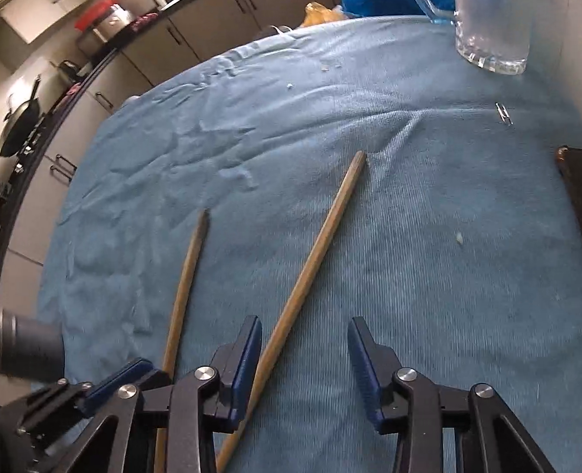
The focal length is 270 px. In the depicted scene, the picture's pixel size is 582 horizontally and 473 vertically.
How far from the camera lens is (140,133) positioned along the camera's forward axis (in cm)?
28.8

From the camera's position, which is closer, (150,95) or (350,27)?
(350,27)

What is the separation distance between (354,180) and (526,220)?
0.352ft

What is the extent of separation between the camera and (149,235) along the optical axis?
198 mm

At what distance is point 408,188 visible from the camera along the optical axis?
139 mm

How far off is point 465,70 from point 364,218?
0.179 meters

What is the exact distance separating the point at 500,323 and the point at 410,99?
161 mm

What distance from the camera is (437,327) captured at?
107 mm

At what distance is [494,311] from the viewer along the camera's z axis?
0.098m

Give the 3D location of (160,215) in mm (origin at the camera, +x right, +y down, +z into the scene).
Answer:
(-108, -18, 201)

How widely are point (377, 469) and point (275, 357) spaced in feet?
0.263

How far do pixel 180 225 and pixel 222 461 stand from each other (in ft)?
0.536

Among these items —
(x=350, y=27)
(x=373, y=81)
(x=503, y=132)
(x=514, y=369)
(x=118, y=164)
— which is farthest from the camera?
(x=118, y=164)

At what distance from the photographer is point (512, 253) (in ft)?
0.342

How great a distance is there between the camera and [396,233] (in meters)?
0.132

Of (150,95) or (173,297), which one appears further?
(150,95)

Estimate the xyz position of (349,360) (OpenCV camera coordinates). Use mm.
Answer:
(27, 59, 115)

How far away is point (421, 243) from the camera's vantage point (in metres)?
0.125

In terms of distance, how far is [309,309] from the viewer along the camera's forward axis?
0.132 m

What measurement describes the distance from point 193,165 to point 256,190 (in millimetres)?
76

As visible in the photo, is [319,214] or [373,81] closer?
[319,214]

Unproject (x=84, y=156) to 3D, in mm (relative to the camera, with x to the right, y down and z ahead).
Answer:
(-383, -155, 366)

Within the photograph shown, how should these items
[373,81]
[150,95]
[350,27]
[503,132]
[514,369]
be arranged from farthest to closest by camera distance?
[150,95], [350,27], [373,81], [503,132], [514,369]
